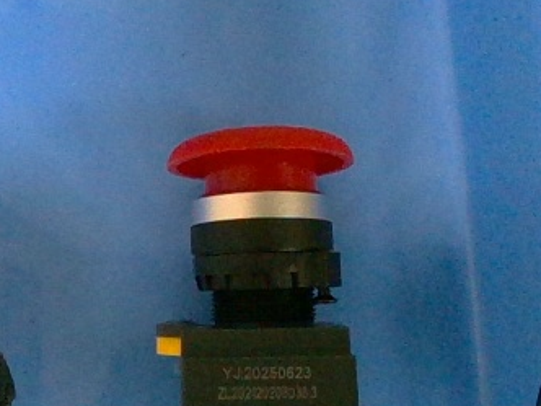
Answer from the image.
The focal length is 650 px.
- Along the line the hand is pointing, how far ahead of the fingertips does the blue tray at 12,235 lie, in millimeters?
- About 57mm, forward only.
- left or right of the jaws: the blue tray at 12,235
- Left, that's it.
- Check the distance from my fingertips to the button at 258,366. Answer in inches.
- The button at 258,366 is 0.6in away.
